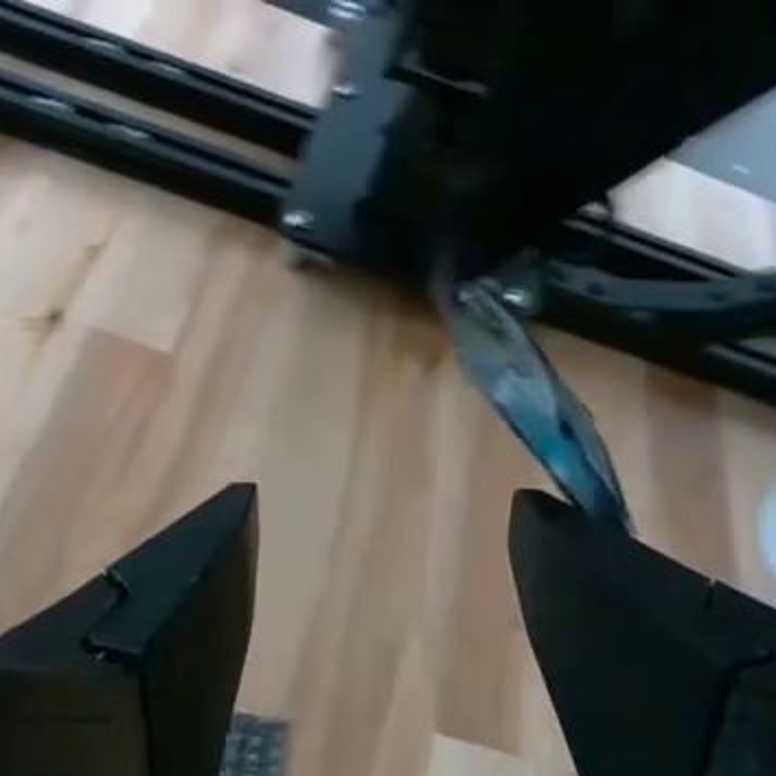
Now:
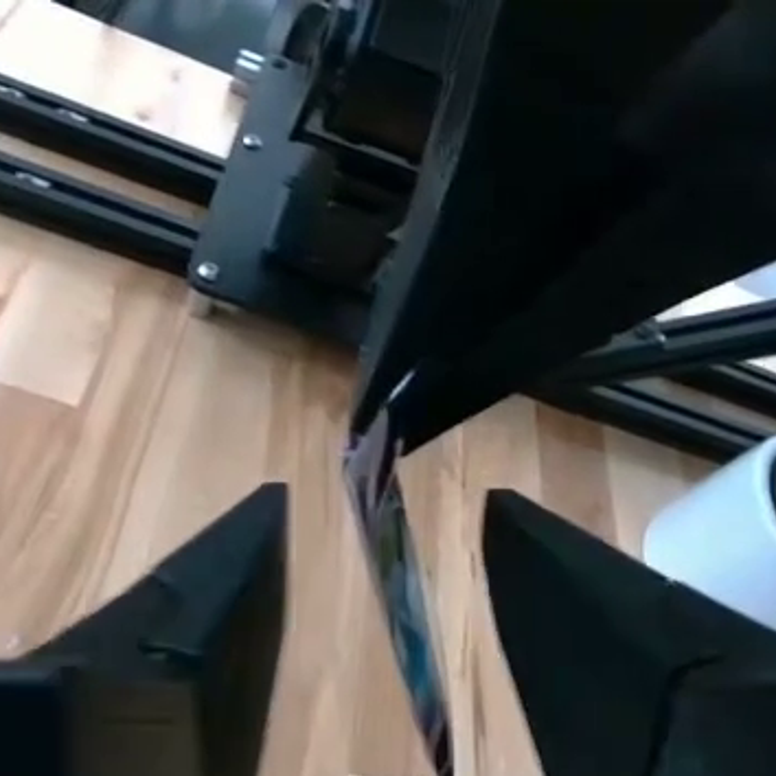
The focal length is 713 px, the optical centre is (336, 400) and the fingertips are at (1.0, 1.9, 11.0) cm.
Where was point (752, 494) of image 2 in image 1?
out of view
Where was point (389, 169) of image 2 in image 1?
[485, 106]
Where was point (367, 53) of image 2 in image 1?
out of view
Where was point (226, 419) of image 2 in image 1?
[317, 370]
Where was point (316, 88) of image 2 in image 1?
[412, 22]
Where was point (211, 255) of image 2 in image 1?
[303, 203]
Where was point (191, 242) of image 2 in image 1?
[282, 191]
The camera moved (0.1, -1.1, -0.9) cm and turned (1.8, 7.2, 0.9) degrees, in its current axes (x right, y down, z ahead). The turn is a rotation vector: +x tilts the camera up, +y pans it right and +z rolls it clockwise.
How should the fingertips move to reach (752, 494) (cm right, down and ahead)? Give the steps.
Match in image 1: out of view, so can't triangulate
Depth by eye ~ 30.2 cm
Right of the camera ~ 17.8 cm
Down from the camera ~ 4.0 cm
Offset = (right, down, depth) - fingertips = (17.8, 4.0, 30.2) - (1.0, 1.9, 11.0) = (16.8, 2.1, 19.2) cm
If I closed now, would that point be between the fingertips? no
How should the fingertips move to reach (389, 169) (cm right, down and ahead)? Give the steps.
Match in image 1: (485, 106)
Lens distortion: small
Corrected for the turn = (485, 106) rotated by (-1.8, -7.2, -0.9) degrees = (388, 135)
Disparity in y = 135 - 169 = -34 px
Pixels from centre = 135 - 400 = -265 px
Depth = (focal length * move down - pixels from centre * move ahead) / disparity = (713 * (-1.1) - (-265) * (-0.9)) / (-34) = (-784.3 - 238.5) / (-34) = -1022.8 / (-34) = 30.1 cm
Right of the camera = (x - centre x) * depth / focal length = (389 - 336) * 30.1 / 713 = 2.2 cm
Down from the camera = (y - centre y) * depth / focal length = (169 - 400) * 30.1 / 713 = -9.8 cm
Offset = (right, down, depth) - fingertips = (2.2, -9.8, 30.1) - (1.0, 1.9, 11.0) = (1.2, -11.7, 19.1) cm
If I closed now, would that point be between the fingertips? no
